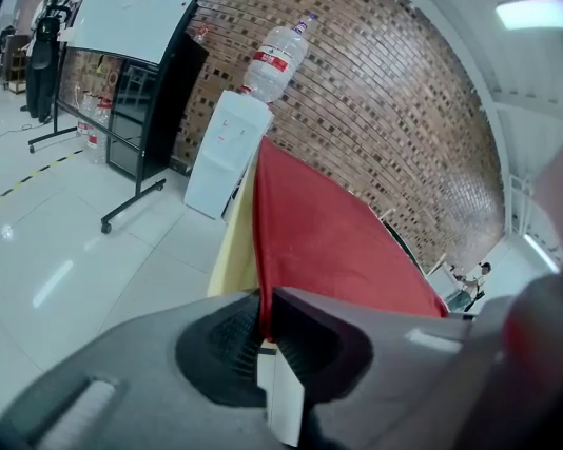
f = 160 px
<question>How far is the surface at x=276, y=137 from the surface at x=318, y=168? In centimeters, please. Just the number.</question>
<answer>43.4</answer>
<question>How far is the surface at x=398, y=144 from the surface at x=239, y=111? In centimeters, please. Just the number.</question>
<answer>132.1</answer>
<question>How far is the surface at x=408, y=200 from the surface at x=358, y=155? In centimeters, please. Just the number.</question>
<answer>81.9</answer>
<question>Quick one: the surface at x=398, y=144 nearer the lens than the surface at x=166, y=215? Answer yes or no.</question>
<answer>no</answer>
